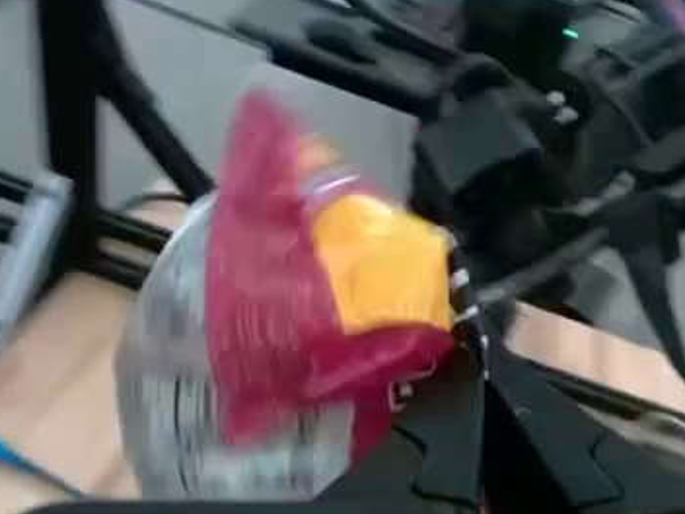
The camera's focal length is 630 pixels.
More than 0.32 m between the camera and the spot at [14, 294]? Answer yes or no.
yes

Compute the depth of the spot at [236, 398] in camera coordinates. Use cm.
~11.2 cm

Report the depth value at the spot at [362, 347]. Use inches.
~3.9 in

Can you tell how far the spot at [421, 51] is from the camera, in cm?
~101.5 cm

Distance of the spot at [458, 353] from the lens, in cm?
~10.0 cm

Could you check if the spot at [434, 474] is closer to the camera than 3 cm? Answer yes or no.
no

